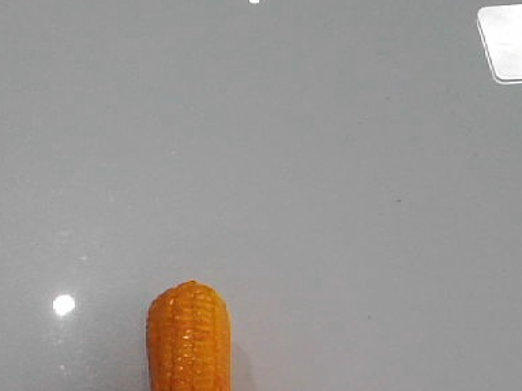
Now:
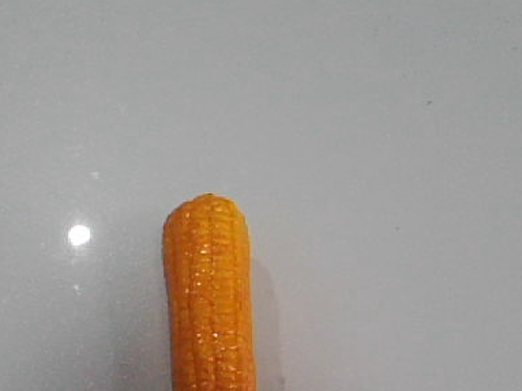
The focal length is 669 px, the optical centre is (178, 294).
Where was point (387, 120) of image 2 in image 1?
[360, 216]
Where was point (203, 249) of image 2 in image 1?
[186, 335]
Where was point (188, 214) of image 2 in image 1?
[172, 301]
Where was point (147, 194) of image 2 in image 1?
[134, 278]
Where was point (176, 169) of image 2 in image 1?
[162, 256]
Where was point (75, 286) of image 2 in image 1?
[61, 366]
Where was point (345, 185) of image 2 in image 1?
[321, 276]
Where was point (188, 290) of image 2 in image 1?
[170, 374]
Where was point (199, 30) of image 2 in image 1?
[186, 128]
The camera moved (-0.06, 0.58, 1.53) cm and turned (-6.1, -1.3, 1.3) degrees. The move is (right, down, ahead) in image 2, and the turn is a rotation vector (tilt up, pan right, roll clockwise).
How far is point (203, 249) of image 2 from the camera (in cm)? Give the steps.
In image 1: (186, 335)
Lens distortion: small
Corrected for the turn = (186, 335) rotated by (6.1, 1.3, -1.3) degrees = (201, 263)
Shift in y = 263 - 249 = 14 px
Pixels from centre = 263 - 294 = -31 px
Depth = (focal length * move down - pixels from centre * move ahead) / shift = (669 * 0.58 - (-31) * 1.53) / 14 = (388.02 - (-47.43)) / 14 = 435.45 / 14 = 31.1 cm
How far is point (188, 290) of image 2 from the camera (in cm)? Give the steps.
In image 1: (170, 374)
Lens distortion: small
Corrected for the turn = (170, 374) rotated by (6.1, 1.3, -1.3) degrees = (186, 302)
Shift in y = 302 - 290 = 12 px
Pixels from centre = 302 - 294 = 8 px
Depth = (focal length * move down - pixels from centre * move ahead) / shift = (669 * 0.58 - 8 * 1.53) / 12 = (388.02 - 12.24) / 12 = 375.78 / 12 = 31.3 cm
